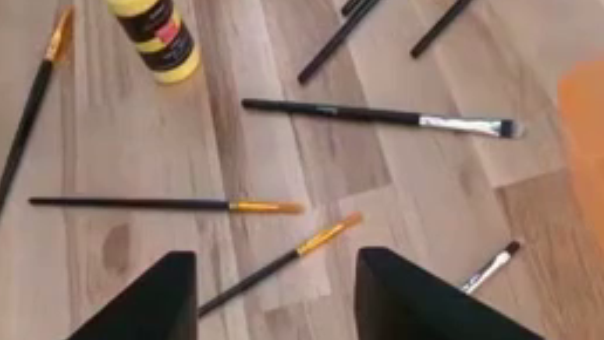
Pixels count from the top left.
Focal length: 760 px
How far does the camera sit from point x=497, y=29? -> 43.1 cm.
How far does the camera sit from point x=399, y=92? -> 42.5 cm.
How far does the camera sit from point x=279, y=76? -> 45.0 cm.
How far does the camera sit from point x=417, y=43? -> 43.8 cm.
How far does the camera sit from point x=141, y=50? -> 44.3 cm.
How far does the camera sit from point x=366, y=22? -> 45.7 cm.
